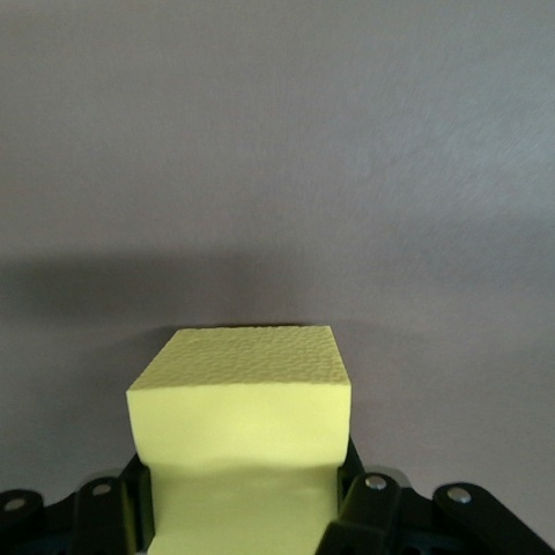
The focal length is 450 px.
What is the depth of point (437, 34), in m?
0.181
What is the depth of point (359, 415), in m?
0.205
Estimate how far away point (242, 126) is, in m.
0.188
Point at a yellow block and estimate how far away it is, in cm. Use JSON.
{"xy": [239, 409], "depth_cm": 11.6}
